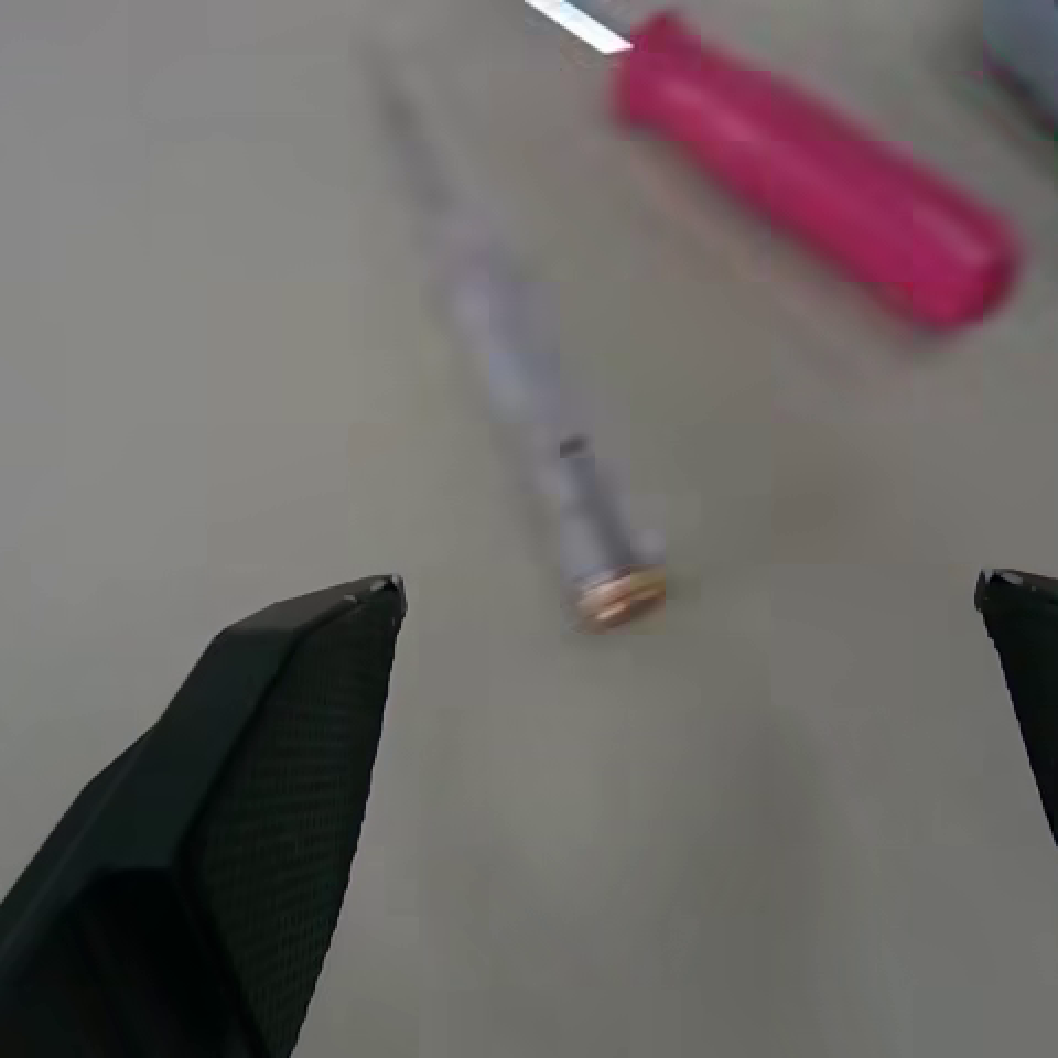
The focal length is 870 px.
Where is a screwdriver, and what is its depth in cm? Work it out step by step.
Pixel: (882, 219)
Endpoints: (734, 195), (804, 91)
Apparent size = √((804 − 734)² + (195 − 91)²) = 125 px
True size ≈ 2.5 cm
Distance from the camera = focal length × true size ÷ apparent size = 870 × 2.5 ÷ 125 = 17.4 cm
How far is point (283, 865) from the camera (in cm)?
6.9
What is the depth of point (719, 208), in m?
0.19
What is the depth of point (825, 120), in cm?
17.9
